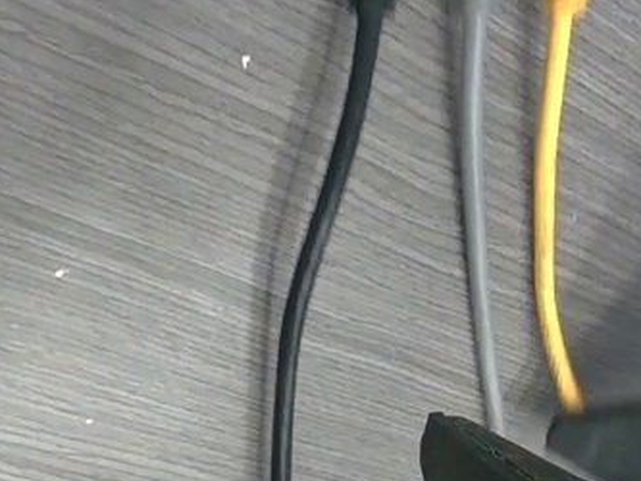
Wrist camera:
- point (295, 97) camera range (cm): 23.0
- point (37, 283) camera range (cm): 21.0
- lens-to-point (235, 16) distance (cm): 21.6
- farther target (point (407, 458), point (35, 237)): point (407, 458)
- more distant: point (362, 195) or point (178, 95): point (362, 195)
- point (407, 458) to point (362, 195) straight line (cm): 9.8
